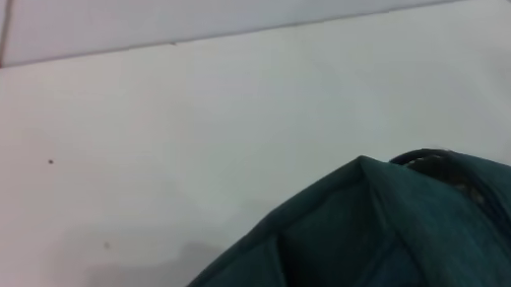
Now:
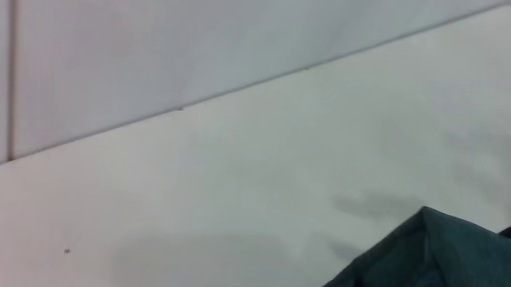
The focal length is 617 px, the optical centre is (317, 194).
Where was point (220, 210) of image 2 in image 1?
[207, 144]
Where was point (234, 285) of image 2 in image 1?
[215, 215]
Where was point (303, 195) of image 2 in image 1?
[288, 141]
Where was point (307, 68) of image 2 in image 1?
[299, 25]
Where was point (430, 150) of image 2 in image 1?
[413, 117]
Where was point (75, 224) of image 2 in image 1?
[61, 137]
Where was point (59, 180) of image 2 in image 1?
[47, 94]
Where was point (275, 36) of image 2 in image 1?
out of view
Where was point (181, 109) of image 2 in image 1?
[173, 45]
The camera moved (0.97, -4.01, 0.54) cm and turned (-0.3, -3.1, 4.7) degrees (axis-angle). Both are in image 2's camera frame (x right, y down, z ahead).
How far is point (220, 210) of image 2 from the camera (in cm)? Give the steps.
Match in image 1: (207, 144)
Lens distortion: small
With the camera's turn undone = (207, 144) rotated by (0.3, 3.1, -4.7) degrees = (237, 149)
Disparity in y = 149 - 210 = -61 px
Pixels from centre = 149 - 194 = -45 px
Depth = (focal length * move down - pixels from centre * move ahead) / disparity = (617 * (-4.01) - (-45) * 0.54) / (-61) = (-2474.17 - (-24.3)) / (-61) = -2449.87 / (-61) = 40.2 cm
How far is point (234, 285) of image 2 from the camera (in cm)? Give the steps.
Match in image 1: (215, 215)
Lens distortion: small
With the camera's turn undone = (215, 215) rotated by (0.3, 3.1, -4.7) degrees = (251, 218)
Disparity in y = 218 - 285 = -67 px
Pixels from centre = 218 - 194 = 24 px
Depth = (focal length * move down - pixels from centre * move ahead) / disparity = (617 * (-4.01) - 24 * 0.54) / (-67) = (-2474.17 - 12.96) / (-67) = -2487.13 / (-67) = 37.1 cm
